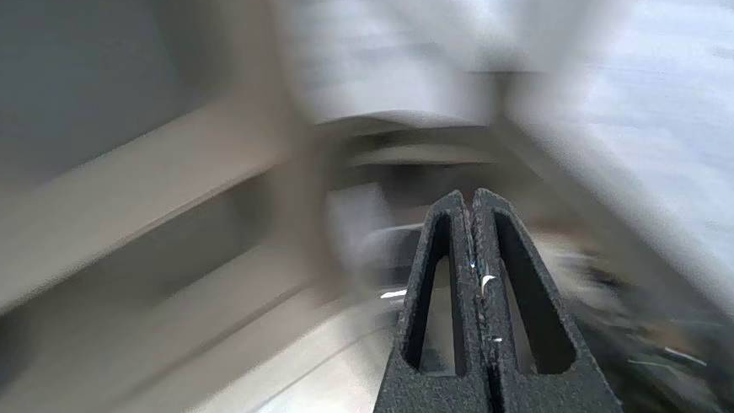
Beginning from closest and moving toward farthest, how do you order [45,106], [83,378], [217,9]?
1. [217,9]
2. [45,106]
3. [83,378]

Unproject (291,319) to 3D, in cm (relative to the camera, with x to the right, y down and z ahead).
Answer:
(-14.0, 21.6, 105.4)

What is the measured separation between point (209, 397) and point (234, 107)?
1.895 feet

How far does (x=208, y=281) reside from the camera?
1.042m

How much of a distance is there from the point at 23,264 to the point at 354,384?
0.565m

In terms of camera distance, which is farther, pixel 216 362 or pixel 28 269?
pixel 216 362

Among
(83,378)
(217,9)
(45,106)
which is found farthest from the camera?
(83,378)

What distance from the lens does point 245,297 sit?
3.387ft

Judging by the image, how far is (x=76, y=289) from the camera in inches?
40.05

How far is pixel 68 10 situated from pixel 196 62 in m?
0.154

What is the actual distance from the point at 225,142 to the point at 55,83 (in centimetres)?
19.5

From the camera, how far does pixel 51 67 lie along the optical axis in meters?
0.554

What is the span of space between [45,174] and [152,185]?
0.109m

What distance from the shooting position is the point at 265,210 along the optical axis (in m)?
0.882

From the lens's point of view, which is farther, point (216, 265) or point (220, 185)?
point (216, 265)

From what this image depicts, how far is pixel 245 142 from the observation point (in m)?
0.703

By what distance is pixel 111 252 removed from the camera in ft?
2.104

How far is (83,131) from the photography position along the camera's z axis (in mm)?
633

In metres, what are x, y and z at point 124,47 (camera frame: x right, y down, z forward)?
(-0.242, -0.160, 0.584)

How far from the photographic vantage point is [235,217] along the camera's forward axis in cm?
94.3

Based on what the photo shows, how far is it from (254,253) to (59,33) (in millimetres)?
595

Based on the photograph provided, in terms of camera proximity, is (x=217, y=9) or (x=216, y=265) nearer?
(x=217, y=9)

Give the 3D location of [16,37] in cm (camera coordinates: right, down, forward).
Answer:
(-30.2, -14.6, 51.1)
